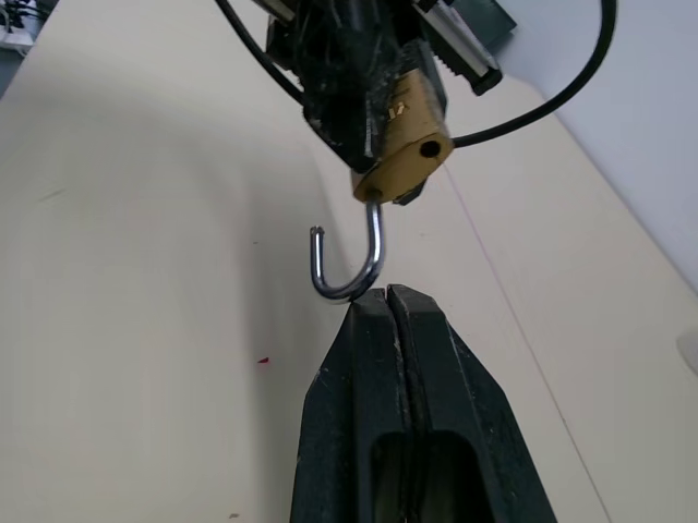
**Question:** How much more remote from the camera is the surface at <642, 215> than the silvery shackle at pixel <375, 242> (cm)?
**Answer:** 49.9 centimeters

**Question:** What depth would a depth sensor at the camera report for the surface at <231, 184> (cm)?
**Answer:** 30.9 centimeters

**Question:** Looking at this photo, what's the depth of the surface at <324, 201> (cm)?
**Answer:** 34.3 centimeters

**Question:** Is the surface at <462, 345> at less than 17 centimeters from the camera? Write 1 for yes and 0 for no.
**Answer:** 1

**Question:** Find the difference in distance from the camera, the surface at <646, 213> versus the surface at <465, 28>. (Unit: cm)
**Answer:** 45.5 centimeters

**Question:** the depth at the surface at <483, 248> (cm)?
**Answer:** 39.5 centimeters

